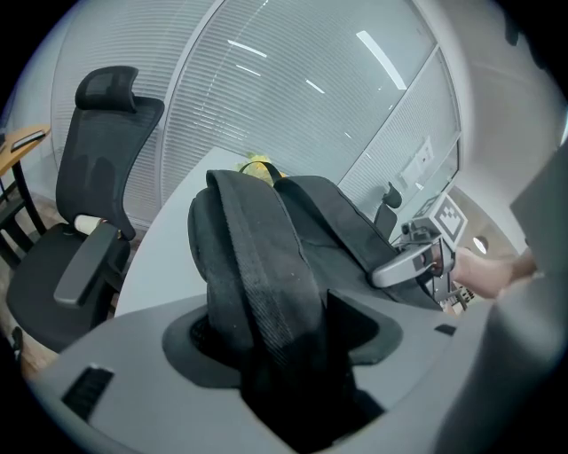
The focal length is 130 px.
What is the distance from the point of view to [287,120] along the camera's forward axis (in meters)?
0.559

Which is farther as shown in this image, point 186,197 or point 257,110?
point 257,110

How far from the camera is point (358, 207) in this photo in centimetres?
108.9

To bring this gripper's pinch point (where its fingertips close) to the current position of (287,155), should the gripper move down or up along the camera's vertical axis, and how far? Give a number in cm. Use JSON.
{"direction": "up", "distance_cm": 44.6}

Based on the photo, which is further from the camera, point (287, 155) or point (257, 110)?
point (287, 155)

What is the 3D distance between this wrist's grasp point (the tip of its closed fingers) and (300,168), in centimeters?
76.5

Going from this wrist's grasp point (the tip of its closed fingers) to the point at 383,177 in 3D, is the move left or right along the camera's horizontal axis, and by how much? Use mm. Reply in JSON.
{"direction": "right", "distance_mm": 803}

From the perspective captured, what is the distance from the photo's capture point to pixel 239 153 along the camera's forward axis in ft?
2.056

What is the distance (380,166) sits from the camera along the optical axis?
2.738 ft

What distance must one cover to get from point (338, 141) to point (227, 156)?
615 mm

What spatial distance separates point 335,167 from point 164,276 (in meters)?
0.934

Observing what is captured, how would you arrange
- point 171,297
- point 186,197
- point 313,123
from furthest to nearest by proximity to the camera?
1. point 313,123
2. point 186,197
3. point 171,297

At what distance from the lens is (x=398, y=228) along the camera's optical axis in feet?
5.358

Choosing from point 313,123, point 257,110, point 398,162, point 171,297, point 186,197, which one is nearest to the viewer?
point 171,297

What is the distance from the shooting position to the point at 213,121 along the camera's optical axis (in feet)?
1.595

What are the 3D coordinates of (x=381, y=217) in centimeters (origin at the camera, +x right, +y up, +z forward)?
(72.1, 6.6, 88.0)

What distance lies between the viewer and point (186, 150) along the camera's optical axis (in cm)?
53.9

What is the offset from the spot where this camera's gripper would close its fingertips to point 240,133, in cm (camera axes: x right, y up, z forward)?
(-22.8, 51.0, 44.9)

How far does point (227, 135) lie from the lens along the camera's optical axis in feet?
1.807

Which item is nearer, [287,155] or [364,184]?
[287,155]

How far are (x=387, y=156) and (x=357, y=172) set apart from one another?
0.294m

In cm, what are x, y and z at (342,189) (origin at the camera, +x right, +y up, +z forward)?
(41.4, 27.1, 91.2)

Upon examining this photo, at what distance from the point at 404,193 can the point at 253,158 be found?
154.8 cm

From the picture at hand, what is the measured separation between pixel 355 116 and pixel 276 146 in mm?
491

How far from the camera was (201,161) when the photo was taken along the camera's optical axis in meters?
0.381

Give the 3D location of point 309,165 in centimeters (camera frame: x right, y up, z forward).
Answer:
(14.4, 36.7, 75.3)

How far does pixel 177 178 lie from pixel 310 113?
80.0cm
